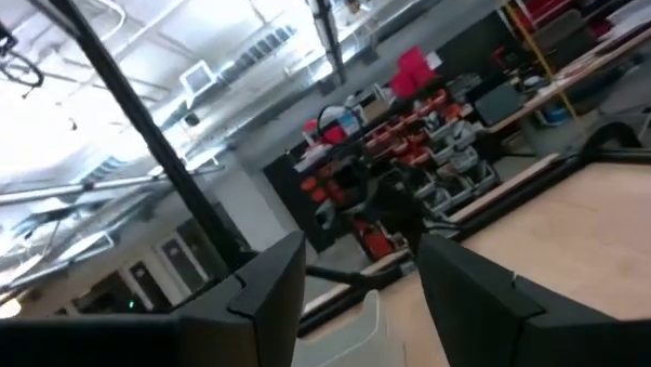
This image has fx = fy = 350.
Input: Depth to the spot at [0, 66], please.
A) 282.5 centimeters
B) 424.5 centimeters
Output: A
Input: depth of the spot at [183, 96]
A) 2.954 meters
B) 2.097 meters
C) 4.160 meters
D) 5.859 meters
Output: C
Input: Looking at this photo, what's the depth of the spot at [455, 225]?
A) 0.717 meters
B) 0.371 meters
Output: A
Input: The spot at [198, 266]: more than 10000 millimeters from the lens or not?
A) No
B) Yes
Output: A
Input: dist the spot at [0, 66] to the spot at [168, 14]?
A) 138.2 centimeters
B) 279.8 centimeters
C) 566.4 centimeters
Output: A
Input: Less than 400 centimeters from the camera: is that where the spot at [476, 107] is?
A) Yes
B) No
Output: A
